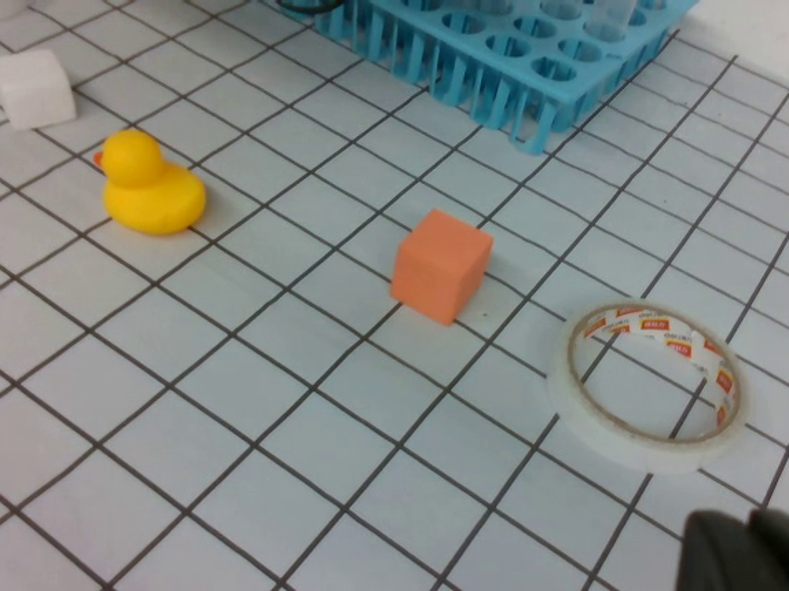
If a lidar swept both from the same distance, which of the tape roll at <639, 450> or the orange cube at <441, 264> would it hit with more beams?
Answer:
the tape roll
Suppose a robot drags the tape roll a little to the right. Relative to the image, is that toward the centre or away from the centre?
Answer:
away from the centre
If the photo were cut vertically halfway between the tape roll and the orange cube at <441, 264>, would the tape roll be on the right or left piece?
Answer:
right
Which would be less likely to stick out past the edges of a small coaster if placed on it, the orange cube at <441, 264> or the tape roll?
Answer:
the orange cube
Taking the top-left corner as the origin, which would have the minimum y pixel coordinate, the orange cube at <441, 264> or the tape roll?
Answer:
the orange cube
